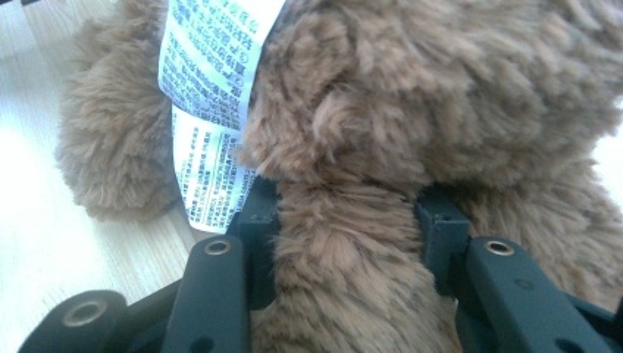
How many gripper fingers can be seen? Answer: Two gripper fingers can be seen.
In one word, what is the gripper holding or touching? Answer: Plush
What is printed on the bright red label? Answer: The label is white, not red.
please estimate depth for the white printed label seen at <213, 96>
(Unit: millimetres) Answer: 85
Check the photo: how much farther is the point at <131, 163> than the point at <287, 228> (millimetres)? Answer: 41
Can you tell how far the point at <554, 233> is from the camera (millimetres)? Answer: 91
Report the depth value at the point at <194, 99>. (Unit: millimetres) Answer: 89
